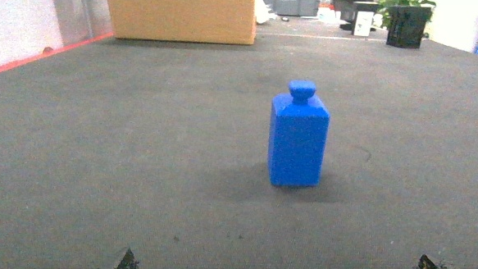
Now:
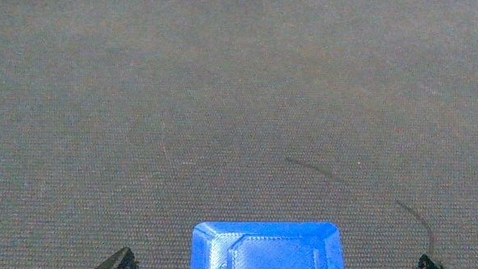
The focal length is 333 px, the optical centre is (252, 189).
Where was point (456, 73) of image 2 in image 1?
[385, 111]
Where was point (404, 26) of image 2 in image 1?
[358, 98]
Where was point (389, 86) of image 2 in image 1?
[350, 113]
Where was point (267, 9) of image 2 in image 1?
[284, 92]
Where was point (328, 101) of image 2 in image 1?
hidden
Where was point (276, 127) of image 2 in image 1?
hidden
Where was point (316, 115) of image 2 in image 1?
hidden
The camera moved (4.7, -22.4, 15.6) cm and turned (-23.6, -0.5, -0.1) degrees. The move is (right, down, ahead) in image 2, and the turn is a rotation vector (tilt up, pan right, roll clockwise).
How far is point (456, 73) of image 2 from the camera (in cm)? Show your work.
Same point in image 1: (385, 111)
Lens distortion: small
Corrected for the turn = (385, 111) rotated by (23.6, 0.5, 0.1) degrees = (418, -60)
Parallax in y = -60 − 73 = -133 px
Pixels from centre = -60 − 189 = -249 px
Depth = (focal length × move down − pixels from centre × move ahead) ÷ parallax = (333 × (-22.4) − (-249) × 15.6) ÷ (-133) = (-7459.2 − (-3884.4)) ÷ (-133) = -3574.8 ÷ (-133) = 26.9 cm
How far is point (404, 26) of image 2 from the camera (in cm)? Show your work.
Same point in image 1: (358, 98)
Lens distortion: small
Corrected for the turn = (358, 98) rotated by (23.6, 0.5, 0.1) degrees = (387, -80)
Parallax in y = -80 − 26 = -106 px
Pixels from centre = -80 − 189 = -269 px
Depth = (focal length × move down − pixels from centre × move ahead) ÷ parallax = (333 × (-22.4) − (-269) × 15.6) ÷ (-106) = (-7459.2 − (-4196.4)) ÷ (-106) = -3262.8 ÷ (-106) = 30.8 cm
